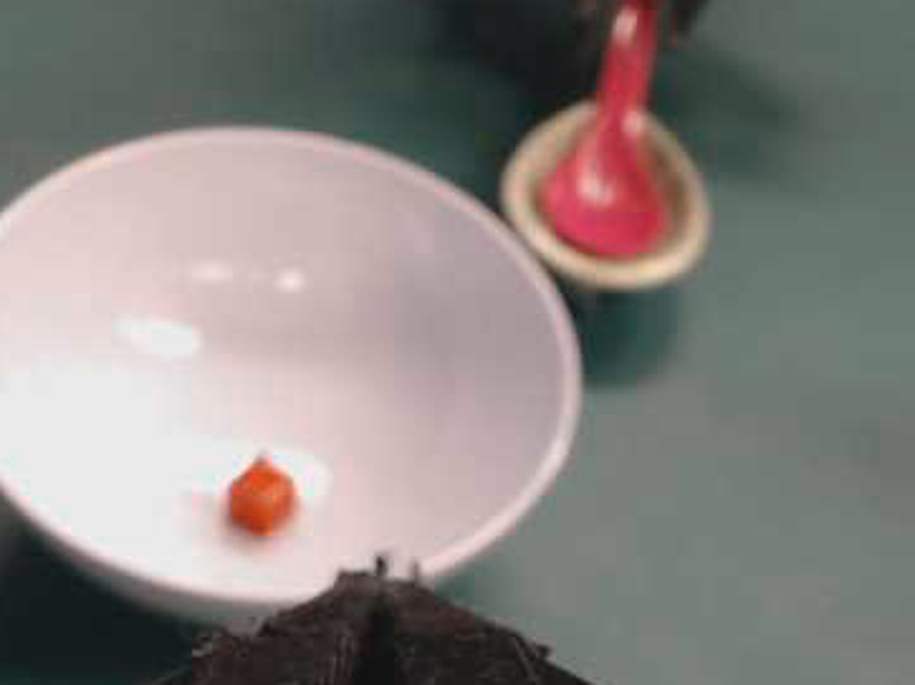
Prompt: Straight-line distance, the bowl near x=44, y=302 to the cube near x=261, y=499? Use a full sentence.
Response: The bowl and the cube sit about 0.055 m from each other.

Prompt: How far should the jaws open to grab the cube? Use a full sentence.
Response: The real-world width of the cube is close to 0.014 m.

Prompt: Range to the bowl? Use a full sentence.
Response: The distance between the lens and the bowl is 0.300 m.

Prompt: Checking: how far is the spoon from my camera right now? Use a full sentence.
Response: The distance from the camera to the spoon is 0.362 m.

